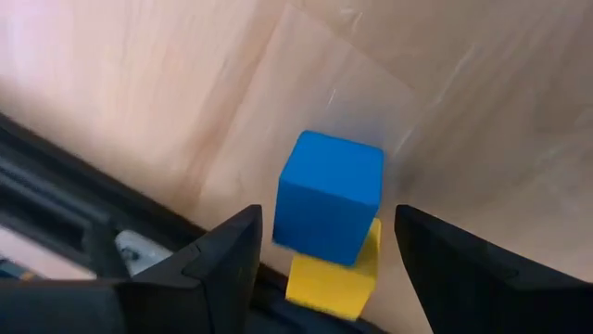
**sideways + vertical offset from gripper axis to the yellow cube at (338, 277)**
Right by 0.3 cm, down by 1.1 cm.

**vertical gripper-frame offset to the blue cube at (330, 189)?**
Up by 2.3 cm.

